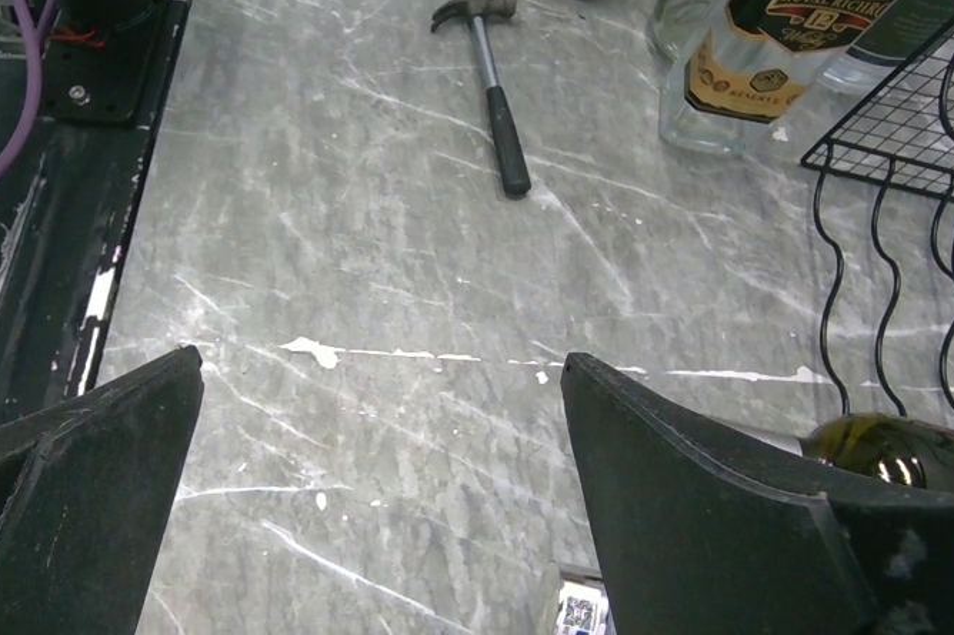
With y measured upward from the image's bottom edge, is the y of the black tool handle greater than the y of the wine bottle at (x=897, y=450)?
yes
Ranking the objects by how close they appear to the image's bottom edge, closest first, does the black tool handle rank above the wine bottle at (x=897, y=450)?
no
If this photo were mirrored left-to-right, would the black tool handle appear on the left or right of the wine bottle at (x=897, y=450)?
right
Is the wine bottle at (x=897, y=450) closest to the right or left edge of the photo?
right
